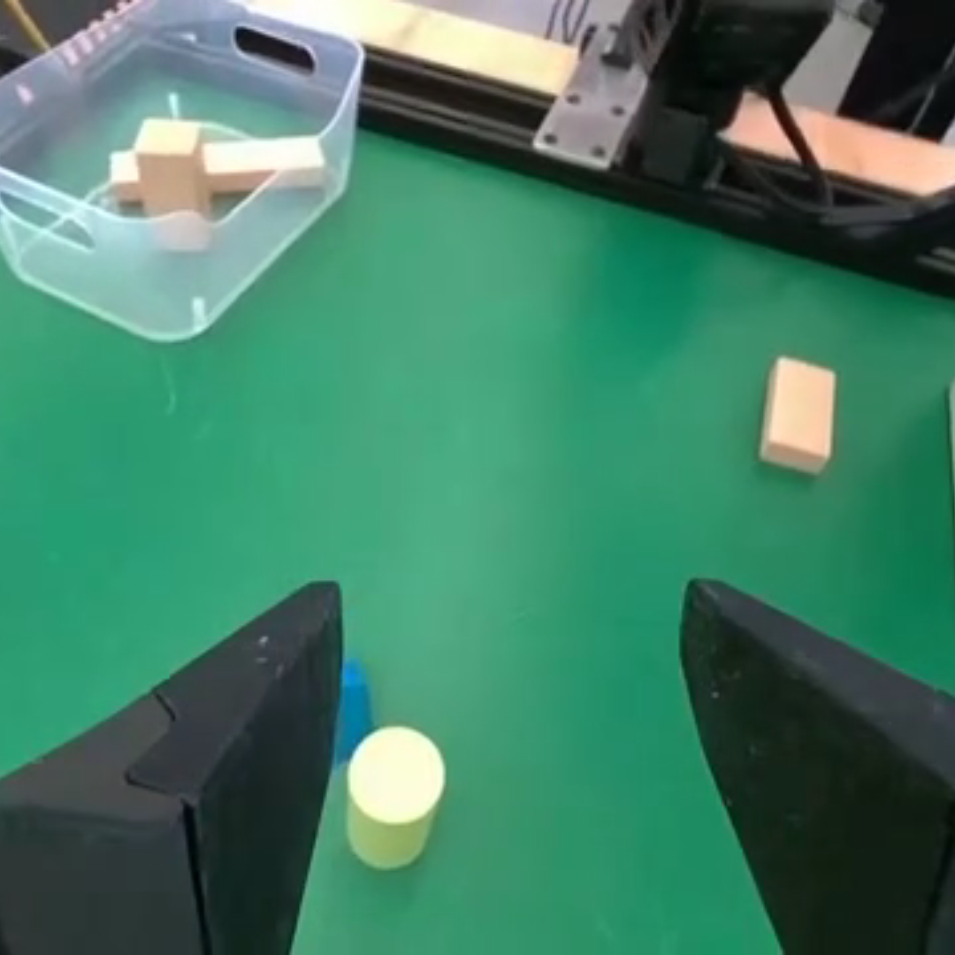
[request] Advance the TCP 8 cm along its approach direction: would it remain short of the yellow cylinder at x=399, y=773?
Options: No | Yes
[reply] Yes
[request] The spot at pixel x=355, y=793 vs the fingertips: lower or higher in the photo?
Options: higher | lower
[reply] lower
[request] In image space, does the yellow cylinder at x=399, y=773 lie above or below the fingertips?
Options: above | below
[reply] below
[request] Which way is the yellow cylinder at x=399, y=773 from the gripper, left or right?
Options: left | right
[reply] left
